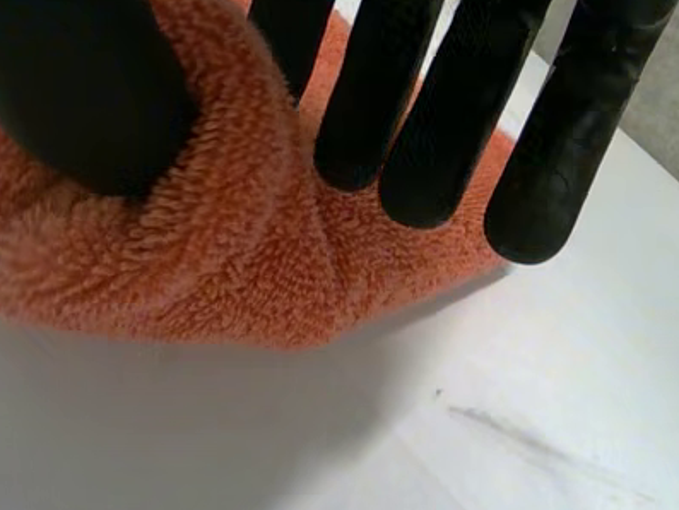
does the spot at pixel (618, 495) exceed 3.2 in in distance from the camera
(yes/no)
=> Yes.
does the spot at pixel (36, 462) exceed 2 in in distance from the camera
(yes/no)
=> Yes.
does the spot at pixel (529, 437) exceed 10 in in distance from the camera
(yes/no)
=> No.
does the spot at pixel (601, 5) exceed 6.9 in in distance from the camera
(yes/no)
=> No.
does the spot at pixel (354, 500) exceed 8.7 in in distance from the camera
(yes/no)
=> No.
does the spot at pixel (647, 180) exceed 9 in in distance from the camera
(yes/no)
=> Yes.
